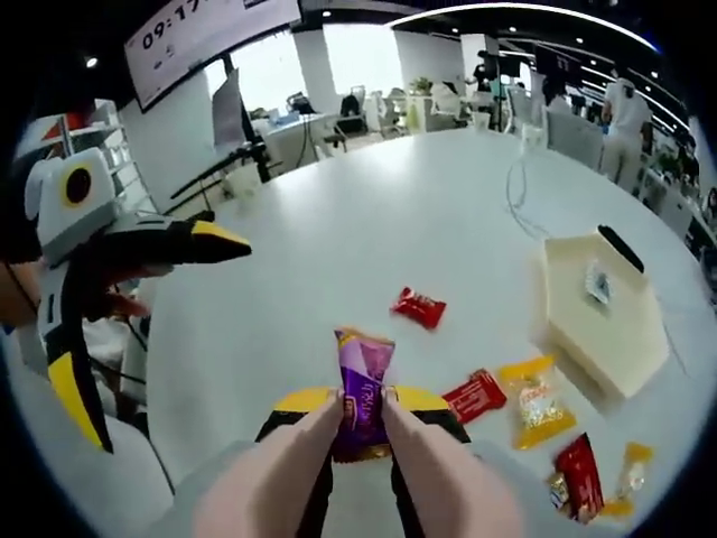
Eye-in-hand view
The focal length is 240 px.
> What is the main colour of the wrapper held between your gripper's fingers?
Purple
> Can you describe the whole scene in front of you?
I'm looking over a large white table in a bright office, with a wrapped snack held in my gripper. Several red and yellow packets are scattered on the table near a pale hexagonal tray, and another black and yellow gripper is on the left. Desks, chairs, windows and a few people are in the background.
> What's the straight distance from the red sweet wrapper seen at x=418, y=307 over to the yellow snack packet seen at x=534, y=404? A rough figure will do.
13 centimetres
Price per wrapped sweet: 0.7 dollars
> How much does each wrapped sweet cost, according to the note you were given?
0.7 dollars
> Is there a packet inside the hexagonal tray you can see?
Yes, a small one.
